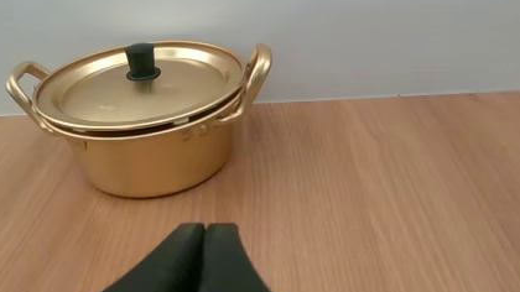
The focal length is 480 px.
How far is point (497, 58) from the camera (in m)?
0.473
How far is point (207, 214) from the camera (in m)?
0.353
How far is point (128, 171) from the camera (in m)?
0.347
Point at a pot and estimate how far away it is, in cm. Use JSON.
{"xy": [152, 154], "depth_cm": 33.8}
